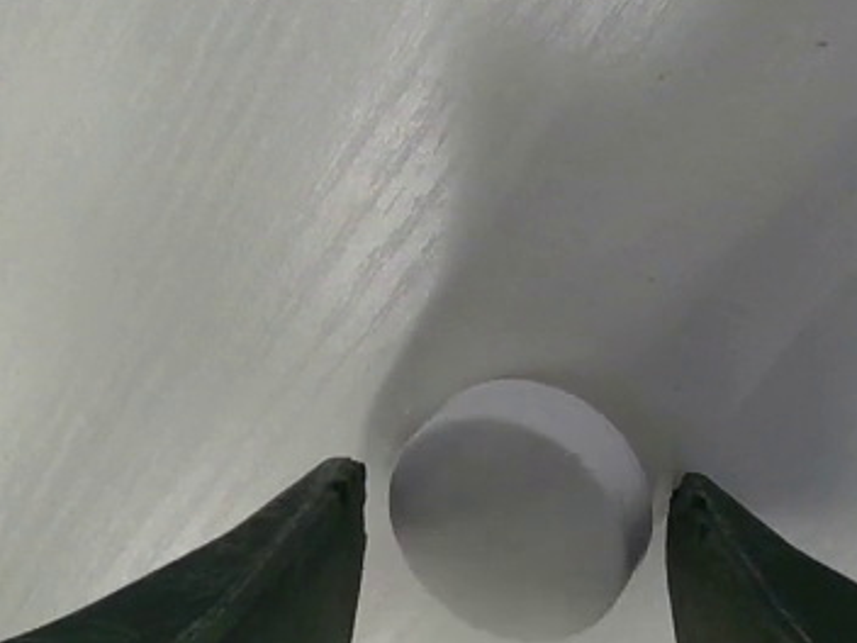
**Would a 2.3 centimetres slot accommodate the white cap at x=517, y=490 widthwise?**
no

